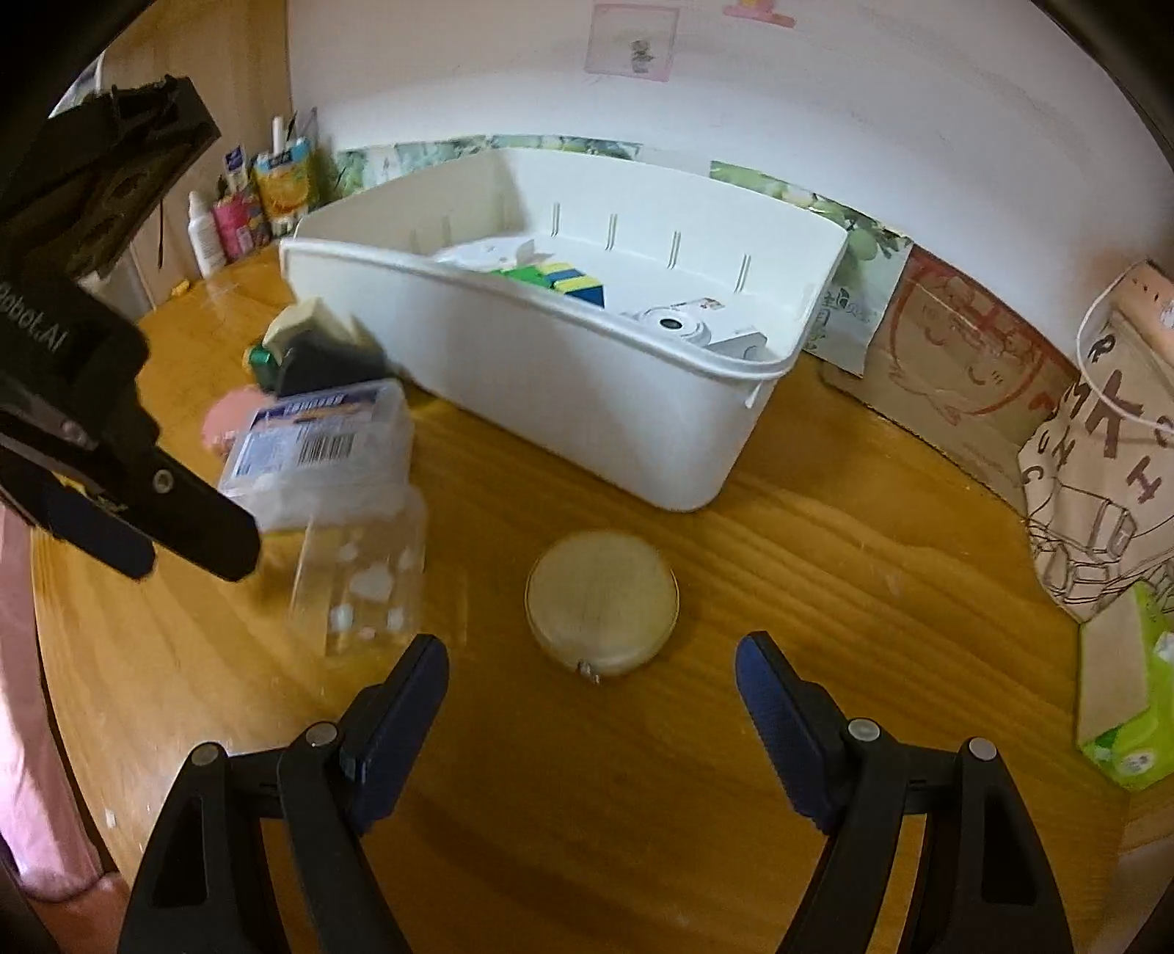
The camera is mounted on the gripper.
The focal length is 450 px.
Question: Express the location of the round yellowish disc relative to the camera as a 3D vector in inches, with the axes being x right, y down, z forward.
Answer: (0.1, 1.0, 6.0)

